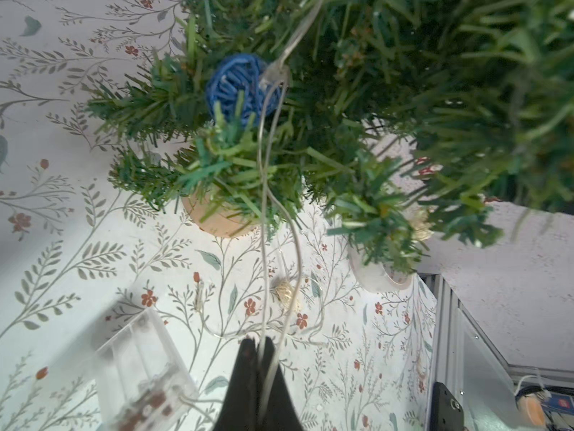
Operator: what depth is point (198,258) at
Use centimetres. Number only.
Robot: 24.4
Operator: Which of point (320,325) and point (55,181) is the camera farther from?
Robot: point (320,325)
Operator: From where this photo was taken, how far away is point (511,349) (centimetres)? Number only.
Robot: 58.9
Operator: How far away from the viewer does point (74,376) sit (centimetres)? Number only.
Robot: 16.1
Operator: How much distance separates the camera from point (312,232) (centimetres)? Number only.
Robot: 35.6
